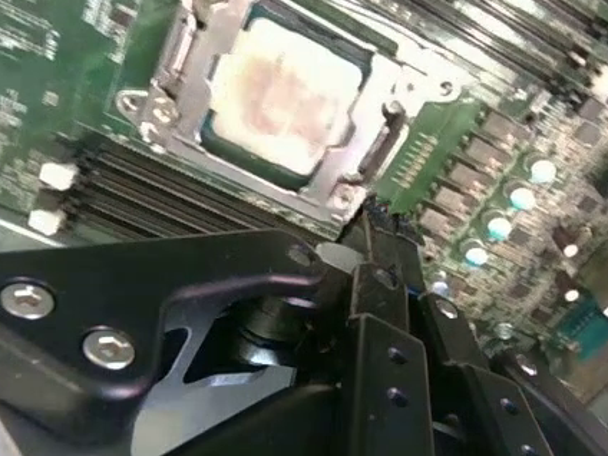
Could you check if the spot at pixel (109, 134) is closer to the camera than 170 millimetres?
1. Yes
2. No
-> 2
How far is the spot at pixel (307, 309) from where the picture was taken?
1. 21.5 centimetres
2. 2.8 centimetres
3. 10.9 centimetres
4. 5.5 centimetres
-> 3
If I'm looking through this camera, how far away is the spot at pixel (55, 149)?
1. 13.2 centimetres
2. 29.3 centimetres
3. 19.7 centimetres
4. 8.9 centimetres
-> 3
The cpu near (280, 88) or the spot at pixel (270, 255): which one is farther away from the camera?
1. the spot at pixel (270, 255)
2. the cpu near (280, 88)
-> 2
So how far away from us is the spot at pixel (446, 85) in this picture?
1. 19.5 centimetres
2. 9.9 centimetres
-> 1
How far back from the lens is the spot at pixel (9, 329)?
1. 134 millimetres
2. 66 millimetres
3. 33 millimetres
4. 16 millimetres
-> 2
